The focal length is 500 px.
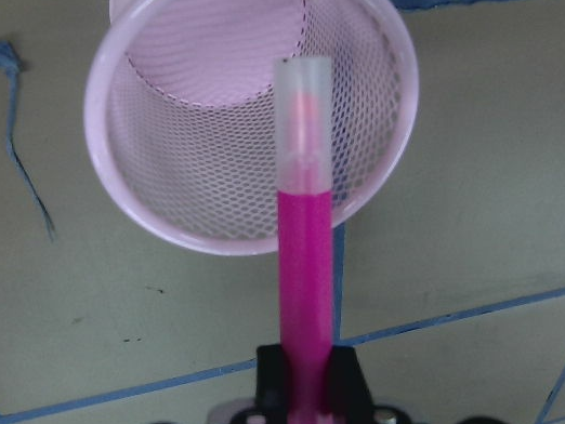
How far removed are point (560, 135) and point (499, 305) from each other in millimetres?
154

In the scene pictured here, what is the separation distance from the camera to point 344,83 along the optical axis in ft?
0.587

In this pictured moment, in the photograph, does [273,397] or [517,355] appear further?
[517,355]

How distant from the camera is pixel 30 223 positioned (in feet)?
0.824

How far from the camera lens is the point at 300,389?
0.482 ft

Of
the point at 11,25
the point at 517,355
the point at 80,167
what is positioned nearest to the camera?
the point at 11,25

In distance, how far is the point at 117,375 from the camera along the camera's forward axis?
13.46 inches

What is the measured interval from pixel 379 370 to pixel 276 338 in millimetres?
109

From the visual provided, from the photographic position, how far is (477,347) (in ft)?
1.414

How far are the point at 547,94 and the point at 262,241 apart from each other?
20.6 centimetres

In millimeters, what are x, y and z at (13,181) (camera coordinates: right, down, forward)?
(-127, -15, 234)

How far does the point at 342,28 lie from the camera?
0.560 feet

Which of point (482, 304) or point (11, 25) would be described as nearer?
point (11, 25)

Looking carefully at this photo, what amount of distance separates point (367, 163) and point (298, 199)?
34 millimetres

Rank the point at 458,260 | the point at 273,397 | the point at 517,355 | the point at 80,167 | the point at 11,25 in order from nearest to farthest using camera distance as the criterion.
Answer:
the point at 273,397
the point at 11,25
the point at 80,167
the point at 458,260
the point at 517,355

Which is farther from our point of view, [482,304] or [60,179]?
[482,304]

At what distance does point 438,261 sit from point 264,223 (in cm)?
21.4

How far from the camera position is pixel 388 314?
0.371 m

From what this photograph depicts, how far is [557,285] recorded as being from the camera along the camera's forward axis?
40.1cm

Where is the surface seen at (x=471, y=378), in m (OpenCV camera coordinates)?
(0.170, 0.149, 0.462)

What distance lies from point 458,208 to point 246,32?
0.182 meters

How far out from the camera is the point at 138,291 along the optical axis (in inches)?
11.73

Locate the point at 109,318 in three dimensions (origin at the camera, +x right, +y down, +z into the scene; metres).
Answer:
(-0.105, 0.065, 0.306)
